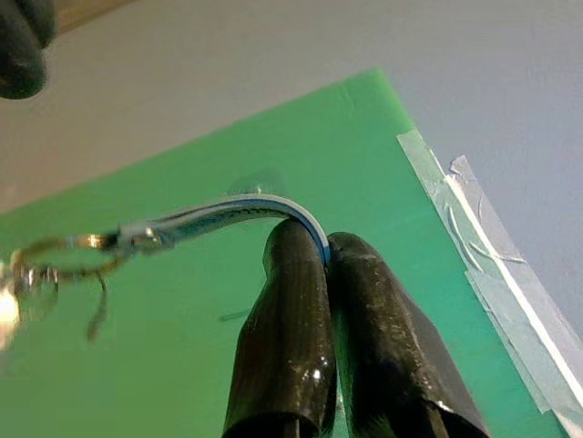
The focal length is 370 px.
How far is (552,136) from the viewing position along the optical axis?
351 millimetres

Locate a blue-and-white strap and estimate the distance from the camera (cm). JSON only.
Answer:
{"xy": [229, 214], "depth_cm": 9.7}

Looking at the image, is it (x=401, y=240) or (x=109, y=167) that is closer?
(x=401, y=240)

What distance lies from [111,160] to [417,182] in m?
0.339

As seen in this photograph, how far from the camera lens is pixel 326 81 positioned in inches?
16.52

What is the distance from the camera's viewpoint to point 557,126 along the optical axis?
14.00 inches

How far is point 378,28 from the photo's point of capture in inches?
17.42

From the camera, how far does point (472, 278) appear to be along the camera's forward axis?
30.2 centimetres

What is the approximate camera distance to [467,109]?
37.8 centimetres

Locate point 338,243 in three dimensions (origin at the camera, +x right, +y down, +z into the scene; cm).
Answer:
(1.2, 0.6, 8.6)

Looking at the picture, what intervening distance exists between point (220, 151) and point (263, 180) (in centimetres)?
6.4

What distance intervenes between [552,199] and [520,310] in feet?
0.360

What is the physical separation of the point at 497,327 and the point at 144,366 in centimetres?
28.8

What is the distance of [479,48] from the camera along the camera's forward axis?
1.339 feet

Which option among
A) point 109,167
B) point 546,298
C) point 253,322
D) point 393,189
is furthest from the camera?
point 109,167

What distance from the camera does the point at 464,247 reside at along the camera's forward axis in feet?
1.028

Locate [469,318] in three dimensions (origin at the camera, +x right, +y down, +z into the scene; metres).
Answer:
(0.143, 0.080, 0.289)

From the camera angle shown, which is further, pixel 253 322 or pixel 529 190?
pixel 529 190
